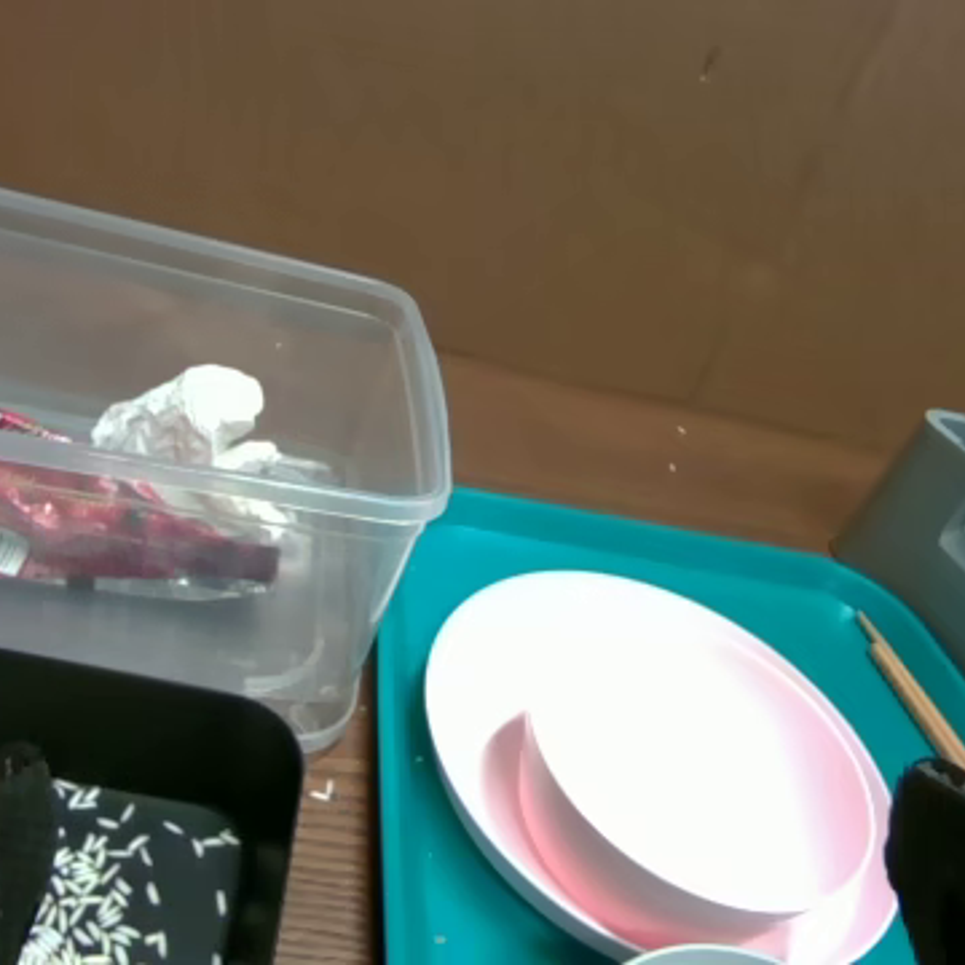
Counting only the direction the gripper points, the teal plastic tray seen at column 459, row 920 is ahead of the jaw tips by 0.11 metres.
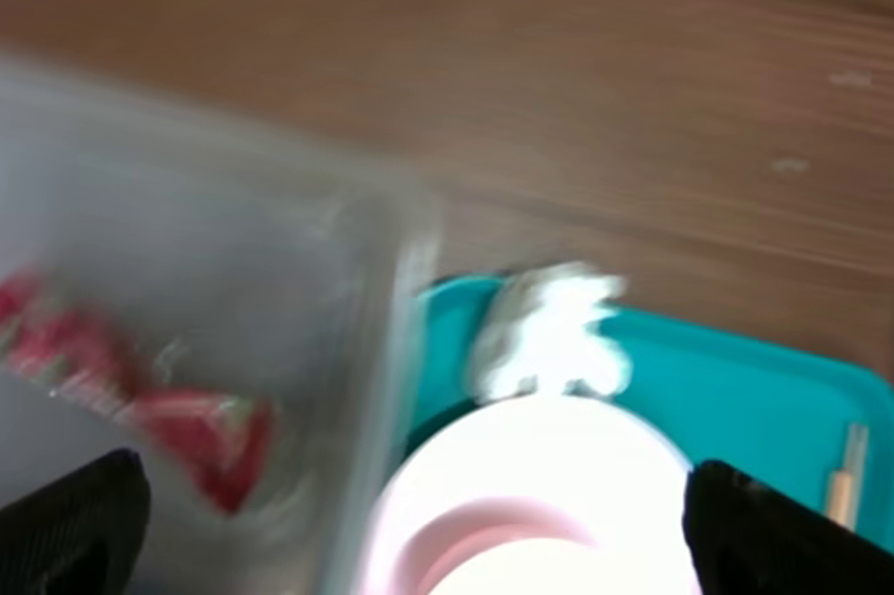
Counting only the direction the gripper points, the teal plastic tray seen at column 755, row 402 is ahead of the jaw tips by 0.19 metres.
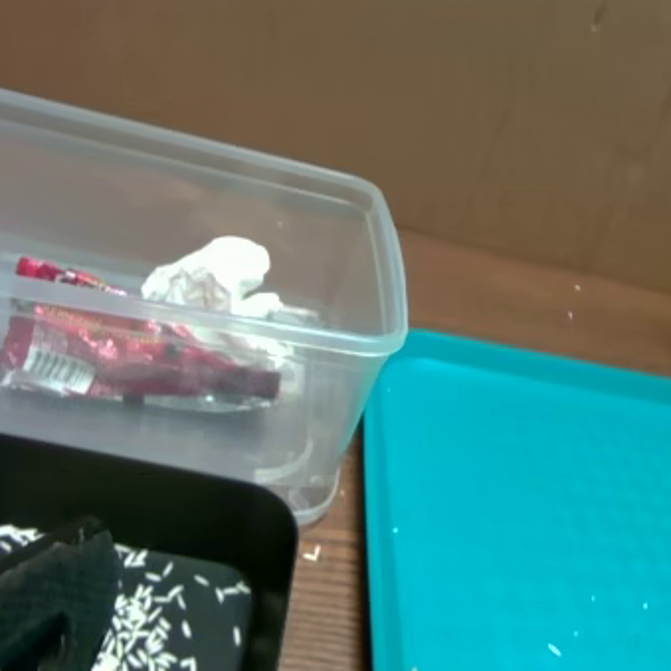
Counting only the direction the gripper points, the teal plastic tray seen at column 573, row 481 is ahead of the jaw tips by 0.23 metres.
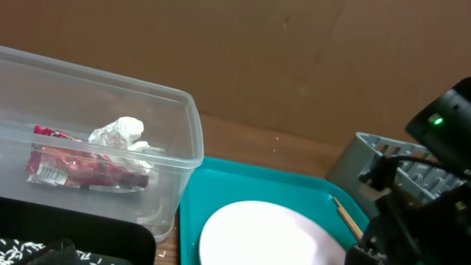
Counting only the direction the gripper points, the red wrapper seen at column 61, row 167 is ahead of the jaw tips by 0.13 metres.
